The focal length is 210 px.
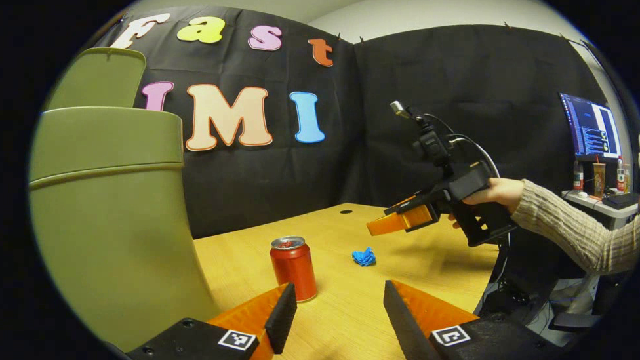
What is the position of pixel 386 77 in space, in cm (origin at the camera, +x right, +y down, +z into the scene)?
(33.5, -62.4, 94.5)

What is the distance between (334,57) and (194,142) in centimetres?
93.8

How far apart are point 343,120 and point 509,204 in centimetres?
93.0

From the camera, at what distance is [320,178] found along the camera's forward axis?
0.933 metres

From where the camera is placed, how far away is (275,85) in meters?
0.814

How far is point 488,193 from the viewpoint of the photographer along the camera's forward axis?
215 millimetres

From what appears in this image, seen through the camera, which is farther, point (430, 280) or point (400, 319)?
point (430, 280)

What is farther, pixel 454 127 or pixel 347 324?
pixel 454 127

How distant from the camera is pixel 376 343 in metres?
0.155

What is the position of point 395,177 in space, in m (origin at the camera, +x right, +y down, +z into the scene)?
(0.377, -0.018, 0.998)

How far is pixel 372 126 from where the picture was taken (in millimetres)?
1058

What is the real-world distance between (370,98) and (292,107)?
0.456m

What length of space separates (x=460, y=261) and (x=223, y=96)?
893mm

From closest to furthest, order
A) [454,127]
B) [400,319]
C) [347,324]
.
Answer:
[400,319] < [347,324] < [454,127]

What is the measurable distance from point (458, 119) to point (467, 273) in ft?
2.607

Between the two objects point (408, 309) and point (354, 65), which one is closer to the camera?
point (408, 309)

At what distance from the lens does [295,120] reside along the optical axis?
2.843ft

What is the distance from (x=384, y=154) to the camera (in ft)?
3.374

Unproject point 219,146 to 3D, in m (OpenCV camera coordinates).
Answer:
(-0.347, -0.134, 0.657)

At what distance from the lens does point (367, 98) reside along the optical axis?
41.63 inches

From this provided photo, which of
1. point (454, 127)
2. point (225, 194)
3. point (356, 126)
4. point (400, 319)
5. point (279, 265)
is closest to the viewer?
point (400, 319)

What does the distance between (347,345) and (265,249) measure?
0.376 metres

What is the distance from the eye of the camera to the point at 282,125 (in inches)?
32.46
